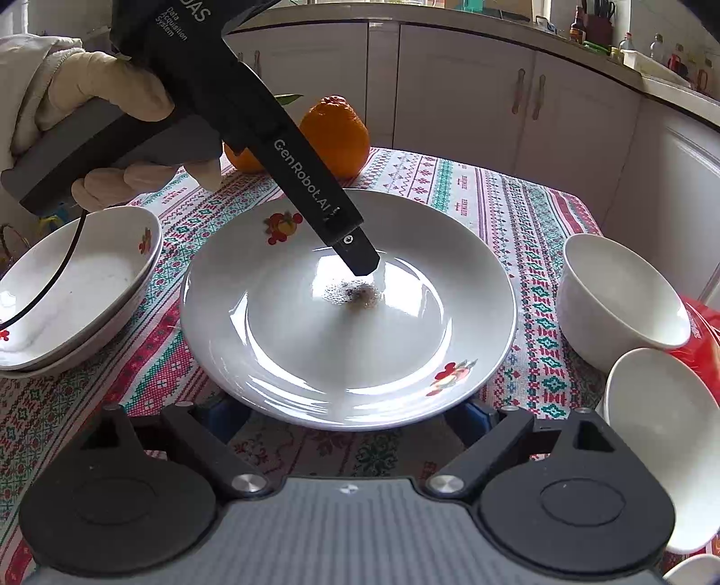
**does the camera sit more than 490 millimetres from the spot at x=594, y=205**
Yes

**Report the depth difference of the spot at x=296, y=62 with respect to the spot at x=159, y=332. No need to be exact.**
The spot at x=296, y=62 is 595 millimetres farther back.

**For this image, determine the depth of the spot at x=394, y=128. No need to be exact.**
The depth is 888 millimetres.

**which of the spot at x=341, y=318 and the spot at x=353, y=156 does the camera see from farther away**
The spot at x=353, y=156 sits farther back.

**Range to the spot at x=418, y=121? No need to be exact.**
It's roughly 854 millimetres from the lens.

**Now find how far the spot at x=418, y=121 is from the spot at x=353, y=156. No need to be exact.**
Looks like 685 millimetres.

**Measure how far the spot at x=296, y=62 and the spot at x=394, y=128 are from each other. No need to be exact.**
That's roughly 362 millimetres.

